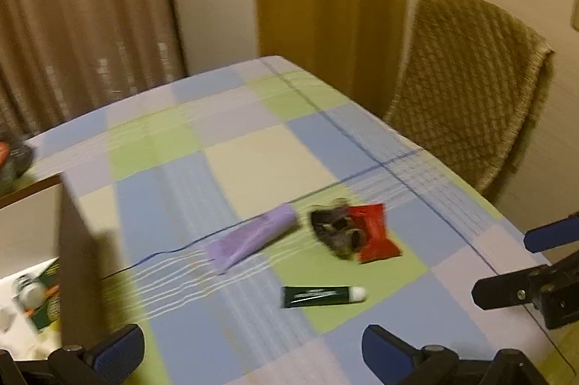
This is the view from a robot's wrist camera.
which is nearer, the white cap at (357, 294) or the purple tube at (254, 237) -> white cap
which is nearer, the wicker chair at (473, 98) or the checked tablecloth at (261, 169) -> checked tablecloth
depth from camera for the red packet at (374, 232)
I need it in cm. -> 35.9
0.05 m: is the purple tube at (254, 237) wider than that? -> no
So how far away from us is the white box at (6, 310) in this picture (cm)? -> 34.4
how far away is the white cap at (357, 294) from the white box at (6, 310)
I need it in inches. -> 15.8
